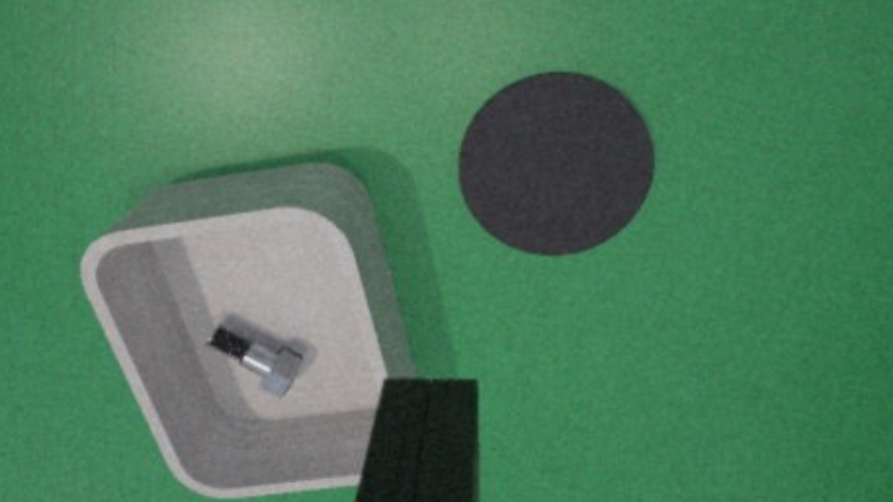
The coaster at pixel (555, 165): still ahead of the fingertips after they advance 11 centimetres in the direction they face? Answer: yep
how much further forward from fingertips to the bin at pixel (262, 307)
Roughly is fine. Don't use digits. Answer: twenty-five centimetres
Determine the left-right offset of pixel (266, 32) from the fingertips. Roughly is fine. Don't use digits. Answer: left eleven centimetres
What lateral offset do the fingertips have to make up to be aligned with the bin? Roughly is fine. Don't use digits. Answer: left thirteen centimetres
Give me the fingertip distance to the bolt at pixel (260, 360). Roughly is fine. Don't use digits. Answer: thirty-two centimetres
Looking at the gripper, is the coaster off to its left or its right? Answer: right
